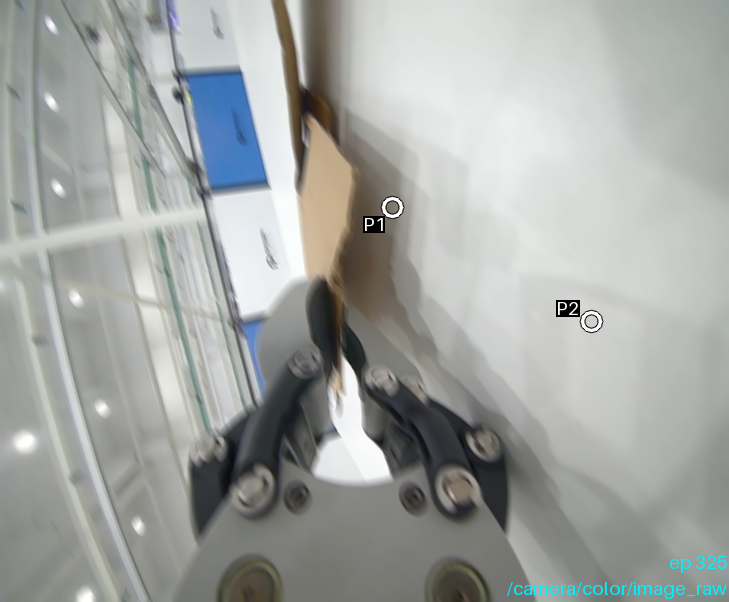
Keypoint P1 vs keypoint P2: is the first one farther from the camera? yes
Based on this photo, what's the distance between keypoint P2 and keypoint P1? Approximately 7.8 cm.
